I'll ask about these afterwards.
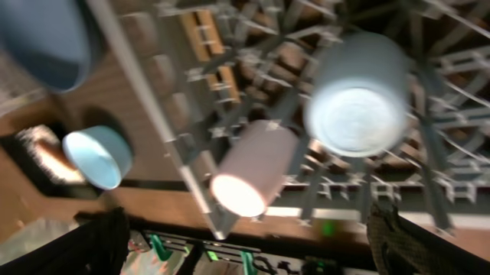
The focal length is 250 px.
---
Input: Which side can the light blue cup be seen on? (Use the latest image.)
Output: left
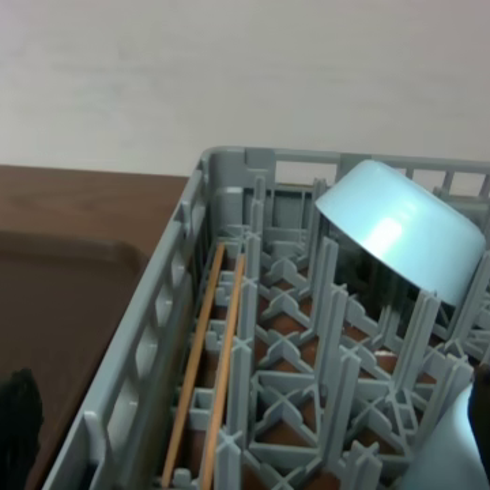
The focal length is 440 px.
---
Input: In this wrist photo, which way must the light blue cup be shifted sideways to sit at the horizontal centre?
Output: left
